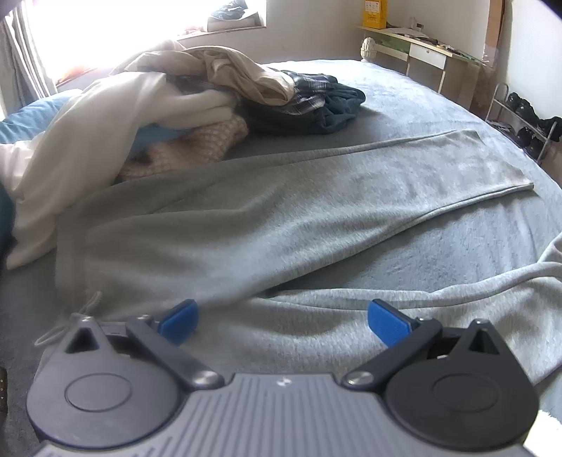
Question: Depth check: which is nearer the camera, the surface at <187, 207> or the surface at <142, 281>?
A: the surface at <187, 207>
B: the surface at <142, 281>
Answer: B

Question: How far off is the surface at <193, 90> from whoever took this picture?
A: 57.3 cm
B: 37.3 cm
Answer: B

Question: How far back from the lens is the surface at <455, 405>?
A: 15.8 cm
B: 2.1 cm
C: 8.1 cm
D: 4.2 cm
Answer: D

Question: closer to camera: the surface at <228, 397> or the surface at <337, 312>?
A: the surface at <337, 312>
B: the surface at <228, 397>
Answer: B

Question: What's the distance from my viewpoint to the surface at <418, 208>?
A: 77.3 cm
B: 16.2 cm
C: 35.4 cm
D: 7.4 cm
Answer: C

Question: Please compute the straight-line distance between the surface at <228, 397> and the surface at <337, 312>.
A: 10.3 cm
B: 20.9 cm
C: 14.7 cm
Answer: B

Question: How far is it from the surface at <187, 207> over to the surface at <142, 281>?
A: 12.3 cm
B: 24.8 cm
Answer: A

